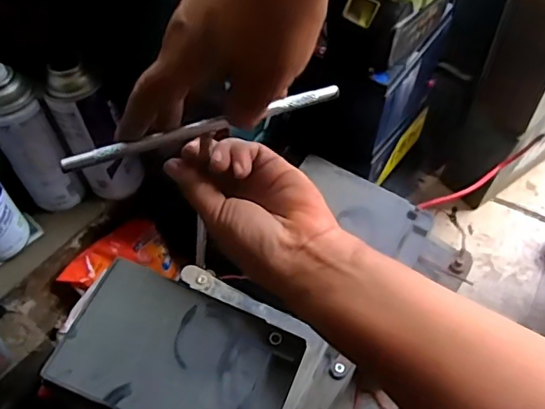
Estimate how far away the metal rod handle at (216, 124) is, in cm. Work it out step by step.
Edges: (61, 167), (339, 90)
Physical span ≈ 18.1 cm
Span in the image = sqrt((339 - 61)^2 + (167 - 90)^2) = 288 px
Focal length ≈ 540 px
Distance = focal length * physical span / span in the image = 540 * 18.1 / 288 = 33.9 cm
